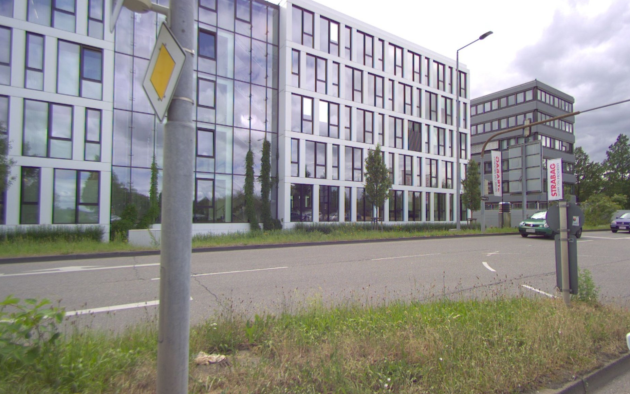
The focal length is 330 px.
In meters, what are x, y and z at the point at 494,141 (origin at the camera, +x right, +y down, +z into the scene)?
(29.85, -8.81, 55.26)

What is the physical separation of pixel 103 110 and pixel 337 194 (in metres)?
17.9

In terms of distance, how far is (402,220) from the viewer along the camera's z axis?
3340cm

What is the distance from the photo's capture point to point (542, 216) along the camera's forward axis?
14.9 ft

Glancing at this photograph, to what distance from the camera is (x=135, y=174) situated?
24.4m

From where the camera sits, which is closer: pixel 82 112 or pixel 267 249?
pixel 267 249

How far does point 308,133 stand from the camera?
91.1 ft

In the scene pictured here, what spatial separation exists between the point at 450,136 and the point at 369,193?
1972 cm

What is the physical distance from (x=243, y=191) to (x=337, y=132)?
32.0ft

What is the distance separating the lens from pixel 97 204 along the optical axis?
19680mm

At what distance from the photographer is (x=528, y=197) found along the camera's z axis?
5040 centimetres

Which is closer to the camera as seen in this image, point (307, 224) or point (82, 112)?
point (82, 112)

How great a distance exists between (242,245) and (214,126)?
1602 cm

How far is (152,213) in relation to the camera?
22.2 m

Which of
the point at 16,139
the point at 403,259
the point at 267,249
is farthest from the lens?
the point at 16,139

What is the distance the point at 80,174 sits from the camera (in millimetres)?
20764

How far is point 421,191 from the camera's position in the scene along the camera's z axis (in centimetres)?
3511

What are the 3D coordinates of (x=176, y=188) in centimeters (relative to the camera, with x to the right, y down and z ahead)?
(-79, -5, 193)

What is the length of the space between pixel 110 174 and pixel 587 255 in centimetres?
2664

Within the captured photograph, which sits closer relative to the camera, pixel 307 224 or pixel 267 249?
pixel 267 249

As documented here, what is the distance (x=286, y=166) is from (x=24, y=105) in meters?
16.3

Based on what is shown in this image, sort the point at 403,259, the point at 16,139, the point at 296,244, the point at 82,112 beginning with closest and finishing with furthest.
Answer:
the point at 403,259 → the point at 296,244 → the point at 16,139 → the point at 82,112

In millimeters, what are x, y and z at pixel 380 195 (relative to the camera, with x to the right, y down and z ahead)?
(4623, -134, 23668)
